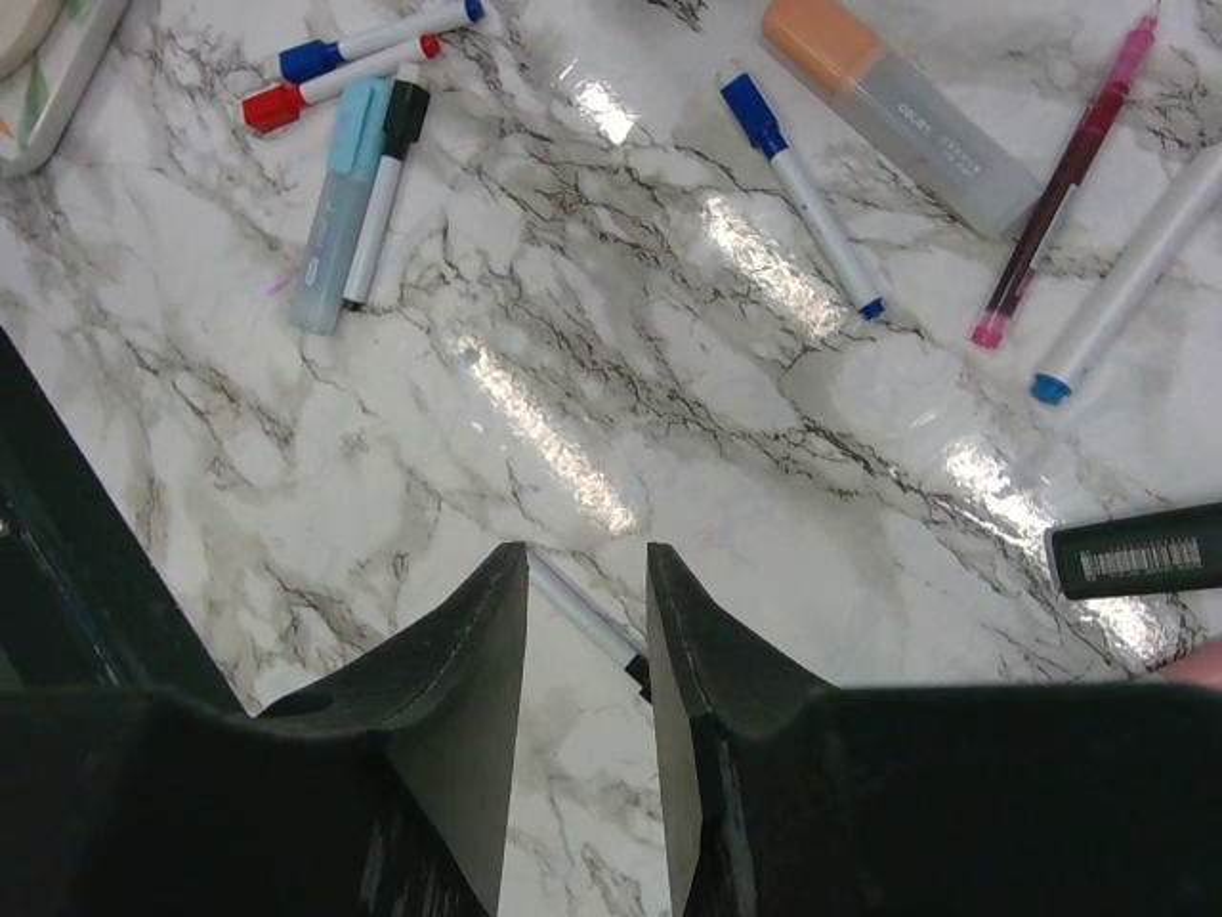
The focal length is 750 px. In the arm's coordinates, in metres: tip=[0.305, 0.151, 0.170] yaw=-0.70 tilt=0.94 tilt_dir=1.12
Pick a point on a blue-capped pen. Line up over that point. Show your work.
Blue-capped pen: pixel (755, 111)
Going straight down, the gripper lands at: (728, 520)
Error right in the image ≈ 0.016 m
Error up in the image ≈ 0.153 m
Image right, in the arm's axes = (cos(yaw), sin(yaw)) = (cos(-0.70), sin(-0.70)) = (0.765, -0.644)
Image up, in the arm's axes = (-sin(yaw), cos(yaw)) = (0.644, 0.765)
Move = error right × image right + error up × image up = 0.016 × (0.765, -0.644) + 0.153 × (0.644, 0.765) = (0.111, 0.107) m
Goal = tip + move = (0.305, 0.151) + (0.111, 0.107) = (0.416, 0.258) m
Length of the move = √(0.111² + 0.107²) = 0.154 m
Already lined up (within 0.02 m)? 0.154 ≥ 0.02, so no
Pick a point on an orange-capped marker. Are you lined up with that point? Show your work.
Orange-capped marker: pixel (821, 39)
Going straight down, the gripper lands at: (728, 520)
Error right in the image ≈ 0.040 m
Error up in the image ≈ 0.173 m
Image right, in the arm's axes = (cos(yaw), sin(yaw)) = (cos(-0.70), sin(-0.70)) = (0.765, -0.644)
Image up, in the arm's axes = (-sin(yaw), cos(yaw)) = (0.644, 0.765)
Move = error right × image right + error up × image up = 0.040 × (0.765, -0.644) + 0.173 × (0.644, 0.765) = (0.142, 0.107) m
Goal = tip + move = (0.305, 0.151) + (0.142, 0.107) = (0.447, 0.258) m
Length of the move = √(0.142² + 0.107²) = 0.178 m
Lined up (within 0.02 m)? 0.178 ≥ 0.02, so no
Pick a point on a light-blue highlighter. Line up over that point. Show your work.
Light-blue highlighter: pixel (340, 211)
Going straight down, the gripper lands at: (728, 520)
Error right in the image ≈ -0.172 m
Error up in the image ≈ 0.140 m
Image right, in the arm's axes = (cos(yaw), sin(yaw)) = (cos(-0.70), sin(-0.70)) = (0.765, -0.644)
Image up, in the arm's axes = (-sin(yaw), cos(yaw)) = (0.644, 0.765)
Move = error right × image right + error up × image up = -0.172 × (0.765, -0.644) + 0.140 × (0.644, 0.765) = (-0.041, 0.218) m
Goal = tip + move = (0.305, 0.151) + (-0.041, 0.218) = (0.264, 0.369) m
Length of the move = √((-0.041)² + 0.218²) = 0.222 m
Already lined up (within 0.02 m)? 0.222 ≥ 0.02, so no
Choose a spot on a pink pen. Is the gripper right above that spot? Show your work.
Pink pen: pixel (1070, 182)
Going straight down, the gripper lands at: (728, 520)
Error right in the image ≈ 0.120 m
Error up in the image ≈ 0.114 m
Image right, in the arm's axes = (cos(yaw), sin(yaw)) = (cos(-0.70), sin(-0.70)) = (0.765, -0.644)
Image up, in the arm's axes = (-sin(yaw), cos(yaw)) = (0.644, 0.765)
Move = error right × image right + error up × image up = 0.120 × (0.765, -0.644) + 0.114 × (0.644, 0.765) = (0.165, 0.010) m
Goal = tip + move = (0.305, 0.151) + (0.165, 0.010) = (0.470, 0.161) m
Length of the move = √(0.165² + 0.010²) = 0.165 m
Lined up (within 0.02 m)? 0.165 ≥ 0.02, so no
